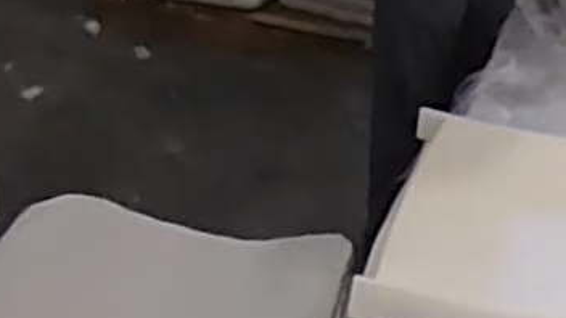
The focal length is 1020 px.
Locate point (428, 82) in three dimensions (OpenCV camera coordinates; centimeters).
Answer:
(30.1, -15.8, 209.8)

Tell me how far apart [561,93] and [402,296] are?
70.0cm

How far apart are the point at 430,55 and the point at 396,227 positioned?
2.788 feet

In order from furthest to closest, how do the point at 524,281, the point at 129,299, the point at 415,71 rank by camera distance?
the point at 415,71, the point at 129,299, the point at 524,281

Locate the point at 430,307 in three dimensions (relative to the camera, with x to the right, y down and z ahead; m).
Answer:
(0.175, 0.177, 1.218)

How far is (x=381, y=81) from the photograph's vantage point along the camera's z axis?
2178 mm

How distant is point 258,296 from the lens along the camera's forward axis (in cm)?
141.6

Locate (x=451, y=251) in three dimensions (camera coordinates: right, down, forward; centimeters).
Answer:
(20.8, 11.5, 126.0)

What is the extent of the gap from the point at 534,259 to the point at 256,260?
43.7 centimetres

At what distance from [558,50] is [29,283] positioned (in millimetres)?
1078

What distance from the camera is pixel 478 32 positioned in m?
2.07

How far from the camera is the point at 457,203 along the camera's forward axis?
134.4 cm

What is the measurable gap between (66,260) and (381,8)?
937mm

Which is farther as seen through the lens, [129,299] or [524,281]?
[129,299]

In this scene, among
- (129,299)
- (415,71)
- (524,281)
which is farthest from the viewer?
(415,71)

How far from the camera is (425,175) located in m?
1.45

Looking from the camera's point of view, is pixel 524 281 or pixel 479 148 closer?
pixel 524 281

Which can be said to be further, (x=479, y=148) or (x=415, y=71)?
(x=415, y=71)

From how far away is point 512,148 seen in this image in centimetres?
146.9

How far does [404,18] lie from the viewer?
210.2cm

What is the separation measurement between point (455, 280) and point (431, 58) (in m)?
0.94

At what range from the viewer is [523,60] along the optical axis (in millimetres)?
1897

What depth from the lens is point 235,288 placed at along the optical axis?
4.726 ft
